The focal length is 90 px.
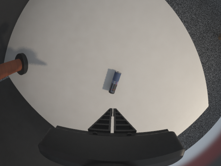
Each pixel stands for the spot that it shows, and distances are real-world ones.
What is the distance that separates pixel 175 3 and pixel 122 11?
1295mm

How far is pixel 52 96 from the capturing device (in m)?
0.294

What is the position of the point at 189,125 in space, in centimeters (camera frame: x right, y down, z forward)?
(46.6, 25.1, 35.6)

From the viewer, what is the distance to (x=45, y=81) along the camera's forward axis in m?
0.273

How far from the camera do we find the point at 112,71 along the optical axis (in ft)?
0.849

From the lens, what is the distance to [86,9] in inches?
7.65

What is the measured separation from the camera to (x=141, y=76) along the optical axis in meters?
0.262

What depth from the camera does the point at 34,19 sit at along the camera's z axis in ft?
0.624

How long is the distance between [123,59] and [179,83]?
224 millimetres

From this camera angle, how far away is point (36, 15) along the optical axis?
0.184 meters

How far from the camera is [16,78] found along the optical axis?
272mm

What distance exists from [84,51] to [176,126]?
541mm

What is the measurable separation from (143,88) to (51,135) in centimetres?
26.8

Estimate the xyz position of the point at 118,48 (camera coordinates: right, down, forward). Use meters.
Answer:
(0.022, -0.092, 0.236)

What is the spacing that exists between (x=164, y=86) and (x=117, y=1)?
30.1 cm

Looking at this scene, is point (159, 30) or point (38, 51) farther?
point (38, 51)

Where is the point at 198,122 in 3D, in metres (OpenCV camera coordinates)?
(2.336, 1.051, 1.433)

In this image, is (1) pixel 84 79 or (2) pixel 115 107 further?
(2) pixel 115 107

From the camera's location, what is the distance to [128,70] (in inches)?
10.07

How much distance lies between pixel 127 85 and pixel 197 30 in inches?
61.87
